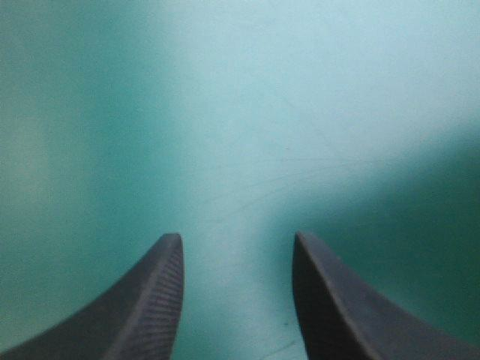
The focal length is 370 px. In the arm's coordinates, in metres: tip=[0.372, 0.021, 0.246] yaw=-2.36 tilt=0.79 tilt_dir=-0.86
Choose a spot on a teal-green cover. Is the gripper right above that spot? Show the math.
Teal-green cover: at (240, 112)
Where the gripper would land: (225, 300)
Gap right in the picture ≈ 0.017 m
Gap up in the picture ≈ 0.169 m
Picture right, in the arm's axes = (cos(yaw), sin(yaw)) = (cos(-2.36), sin(-2.36)) = (-0.710, -0.704)
Picture up, in the arm's axes = (-sin(yaw), cos(yaw)) = (0.704, -0.710)
Move = gap right × picture right + gap up × picture up = 0.017 × (-0.710, -0.704) + 0.169 × (0.704, -0.710) = (0.107, -0.132) m
New position = tip + move = (0.372, 0.021) + (0.107, -0.132) = (0.479, -0.111) m
Length of the move = √(0.107² + (-0.132)²) = 0.170 m
Lined up (within 0.02 m)? 0.170 ≥ 0.02, so no
